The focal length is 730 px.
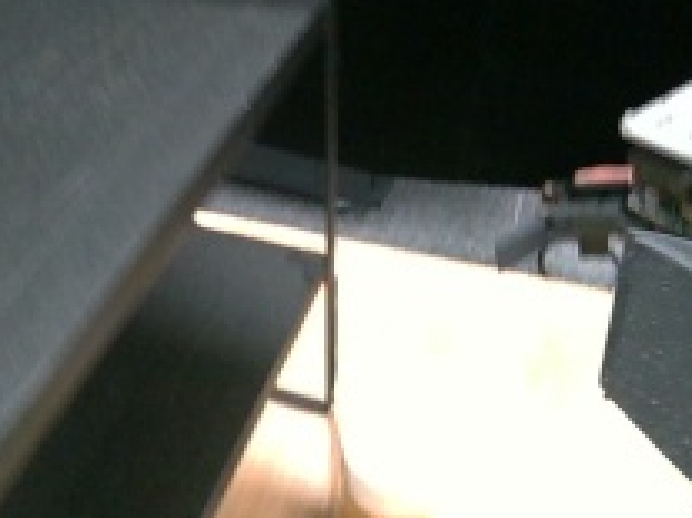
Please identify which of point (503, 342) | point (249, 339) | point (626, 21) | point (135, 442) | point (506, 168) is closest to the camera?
point (135, 442)

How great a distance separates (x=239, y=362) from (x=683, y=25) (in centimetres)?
102.5

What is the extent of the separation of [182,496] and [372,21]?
3.527ft

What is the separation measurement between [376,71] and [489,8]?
0.225m

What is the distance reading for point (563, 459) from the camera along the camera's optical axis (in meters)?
0.628

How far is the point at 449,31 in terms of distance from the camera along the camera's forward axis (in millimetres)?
1268

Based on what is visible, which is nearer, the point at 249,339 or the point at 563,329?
the point at 249,339

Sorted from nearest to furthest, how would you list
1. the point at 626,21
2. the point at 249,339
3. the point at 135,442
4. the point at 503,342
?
the point at 135,442
the point at 249,339
the point at 503,342
the point at 626,21

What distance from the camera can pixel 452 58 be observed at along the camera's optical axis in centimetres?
129.8

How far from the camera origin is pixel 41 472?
36.7cm

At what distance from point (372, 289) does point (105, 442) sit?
0.385 m

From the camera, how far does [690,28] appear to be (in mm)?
1184

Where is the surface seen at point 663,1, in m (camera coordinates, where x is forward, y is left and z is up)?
(1.169, -0.467, 0.388)

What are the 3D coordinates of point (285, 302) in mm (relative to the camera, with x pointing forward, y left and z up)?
(474, 40, -28)

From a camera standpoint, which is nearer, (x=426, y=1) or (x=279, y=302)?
(x=279, y=302)

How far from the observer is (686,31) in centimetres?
118.7

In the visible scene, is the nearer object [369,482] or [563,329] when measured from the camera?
[369,482]

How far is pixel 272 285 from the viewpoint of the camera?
1.594 feet

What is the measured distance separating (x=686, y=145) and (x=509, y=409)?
0.806 feet

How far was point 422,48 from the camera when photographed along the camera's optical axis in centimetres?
129.8

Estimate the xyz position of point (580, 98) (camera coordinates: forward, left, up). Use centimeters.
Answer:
(129.4, -38.3, 27.1)

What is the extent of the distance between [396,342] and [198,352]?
0.906ft

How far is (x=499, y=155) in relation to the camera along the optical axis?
1.401m
